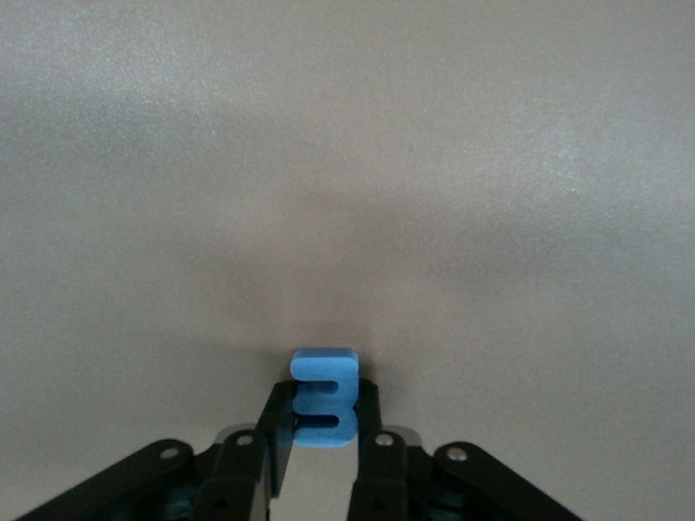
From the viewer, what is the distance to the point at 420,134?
0.135m

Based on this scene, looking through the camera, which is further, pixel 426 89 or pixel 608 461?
pixel 608 461

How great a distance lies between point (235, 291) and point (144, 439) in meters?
0.072

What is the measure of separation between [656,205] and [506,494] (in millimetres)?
109

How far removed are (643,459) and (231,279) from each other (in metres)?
0.172

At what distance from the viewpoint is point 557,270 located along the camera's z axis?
5.74 inches

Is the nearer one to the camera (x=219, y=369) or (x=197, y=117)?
(x=197, y=117)

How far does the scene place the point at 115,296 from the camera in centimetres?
14.9

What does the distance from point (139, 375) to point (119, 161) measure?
0.078 m

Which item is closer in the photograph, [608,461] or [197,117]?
[197,117]

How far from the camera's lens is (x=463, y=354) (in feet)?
0.503

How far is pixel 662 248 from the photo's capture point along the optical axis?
144 mm

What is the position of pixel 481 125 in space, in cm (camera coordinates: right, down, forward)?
(4.2, -4.5, 13.5)

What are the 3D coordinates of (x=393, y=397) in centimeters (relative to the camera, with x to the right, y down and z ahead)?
(1.6, 5.0, 15.8)

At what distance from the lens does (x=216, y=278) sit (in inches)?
5.79

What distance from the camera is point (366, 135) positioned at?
0.135 m

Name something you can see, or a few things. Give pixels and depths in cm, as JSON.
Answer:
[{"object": "blue letter", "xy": [323, 397], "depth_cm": 14.9}]

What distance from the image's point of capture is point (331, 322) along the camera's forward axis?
151 millimetres
